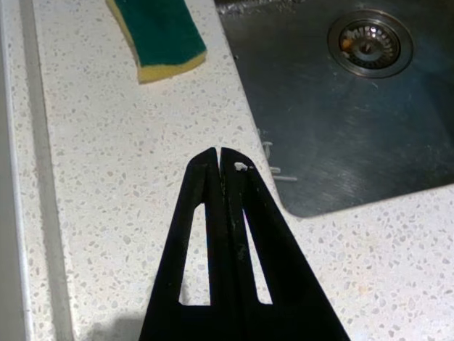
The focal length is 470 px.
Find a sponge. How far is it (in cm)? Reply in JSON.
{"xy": [147, 4], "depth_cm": 37.2}
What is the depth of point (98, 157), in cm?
34.6
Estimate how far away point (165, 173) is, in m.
0.34
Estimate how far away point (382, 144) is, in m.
0.62
